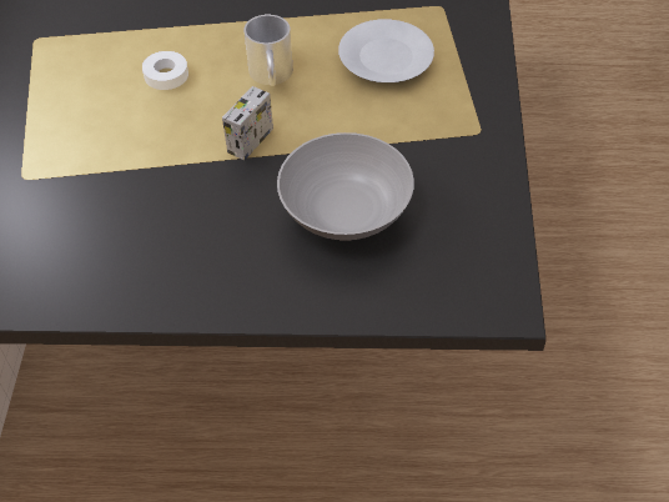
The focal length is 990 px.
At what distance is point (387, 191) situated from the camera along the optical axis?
1.370m

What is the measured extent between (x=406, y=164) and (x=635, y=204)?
39.54 inches

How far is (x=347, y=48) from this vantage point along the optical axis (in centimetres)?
155.7

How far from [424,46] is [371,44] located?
0.087 m

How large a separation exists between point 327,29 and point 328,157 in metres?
0.313

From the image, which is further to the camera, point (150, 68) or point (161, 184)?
point (150, 68)

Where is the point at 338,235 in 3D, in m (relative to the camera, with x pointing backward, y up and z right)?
(-1.273, 0.020, 0.006)

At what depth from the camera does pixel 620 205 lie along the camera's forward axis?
2.164 m

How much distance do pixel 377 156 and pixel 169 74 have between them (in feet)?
1.189

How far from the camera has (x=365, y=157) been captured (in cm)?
138.9

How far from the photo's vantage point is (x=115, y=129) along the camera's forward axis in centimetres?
147.3

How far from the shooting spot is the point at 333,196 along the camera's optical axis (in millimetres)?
1379

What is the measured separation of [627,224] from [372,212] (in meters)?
0.971

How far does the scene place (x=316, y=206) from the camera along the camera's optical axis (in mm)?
1368

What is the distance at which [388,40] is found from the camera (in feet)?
5.184

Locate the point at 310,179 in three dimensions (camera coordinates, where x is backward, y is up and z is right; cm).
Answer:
(-138.2, 10.0, -3.4)

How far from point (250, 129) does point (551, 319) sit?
0.861 meters

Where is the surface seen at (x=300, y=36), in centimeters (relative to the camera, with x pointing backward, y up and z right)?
(-159.5, 34.3, -5.5)

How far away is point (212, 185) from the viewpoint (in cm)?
140.2
